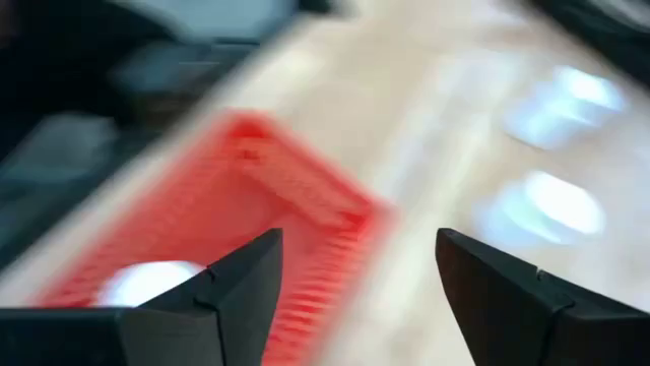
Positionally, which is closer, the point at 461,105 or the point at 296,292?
the point at 296,292

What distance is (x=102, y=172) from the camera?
0.744 feet

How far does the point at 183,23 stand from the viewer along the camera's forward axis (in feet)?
0.97

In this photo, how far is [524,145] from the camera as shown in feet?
1.15

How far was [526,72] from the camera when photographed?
1.324 ft

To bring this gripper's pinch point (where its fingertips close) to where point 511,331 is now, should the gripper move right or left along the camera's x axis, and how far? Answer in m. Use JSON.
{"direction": "right", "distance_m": 0.028}

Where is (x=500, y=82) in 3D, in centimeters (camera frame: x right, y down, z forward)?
(20.5, -11.9, 38.2)

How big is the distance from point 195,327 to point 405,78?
0.34m

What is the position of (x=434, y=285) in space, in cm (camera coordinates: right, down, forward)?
(8.6, 8.0, 26.0)

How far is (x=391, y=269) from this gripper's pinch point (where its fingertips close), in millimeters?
159

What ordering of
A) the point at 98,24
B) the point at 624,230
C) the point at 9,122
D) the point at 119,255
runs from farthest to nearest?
the point at 624,230, the point at 98,24, the point at 9,122, the point at 119,255

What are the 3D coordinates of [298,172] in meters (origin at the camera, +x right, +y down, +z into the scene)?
(-0.020, -0.009, 0.236)

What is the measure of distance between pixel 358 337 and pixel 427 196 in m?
0.13

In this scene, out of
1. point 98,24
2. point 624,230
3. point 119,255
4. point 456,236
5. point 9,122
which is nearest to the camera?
point 456,236

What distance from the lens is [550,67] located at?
1.388 feet

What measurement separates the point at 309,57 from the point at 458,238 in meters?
0.27

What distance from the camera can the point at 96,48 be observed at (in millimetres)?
263

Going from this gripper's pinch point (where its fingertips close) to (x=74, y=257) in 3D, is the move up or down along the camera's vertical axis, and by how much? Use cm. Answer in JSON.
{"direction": "down", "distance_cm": 2.7}

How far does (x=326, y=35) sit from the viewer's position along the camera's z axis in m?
0.34

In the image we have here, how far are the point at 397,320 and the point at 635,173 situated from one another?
362 millimetres

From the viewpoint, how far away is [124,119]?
0.24m

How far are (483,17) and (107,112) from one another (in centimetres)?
44.7

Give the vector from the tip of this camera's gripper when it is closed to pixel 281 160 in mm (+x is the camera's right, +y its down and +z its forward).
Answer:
(-42, -36, 126)

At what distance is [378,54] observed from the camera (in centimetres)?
34.7

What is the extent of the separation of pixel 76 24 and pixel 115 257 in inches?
8.22

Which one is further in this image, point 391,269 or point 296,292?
point 391,269

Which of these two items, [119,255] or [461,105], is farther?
[461,105]
